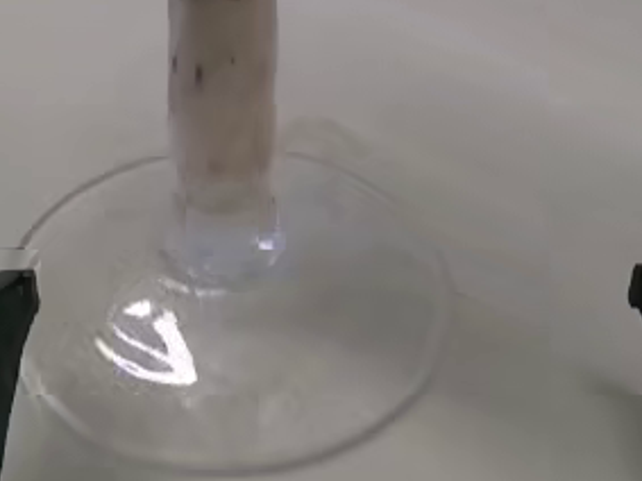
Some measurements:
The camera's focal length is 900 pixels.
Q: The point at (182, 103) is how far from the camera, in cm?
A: 12
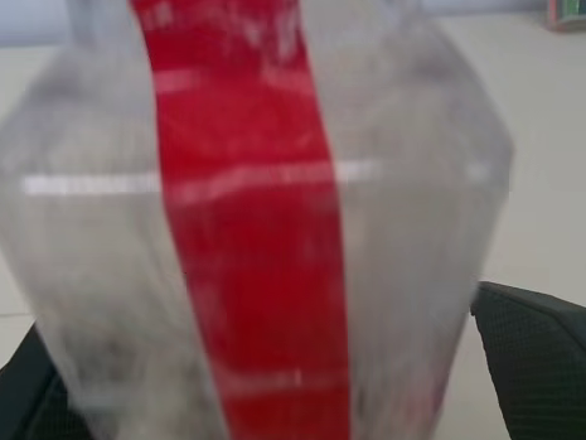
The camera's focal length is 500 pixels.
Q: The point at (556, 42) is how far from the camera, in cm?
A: 51
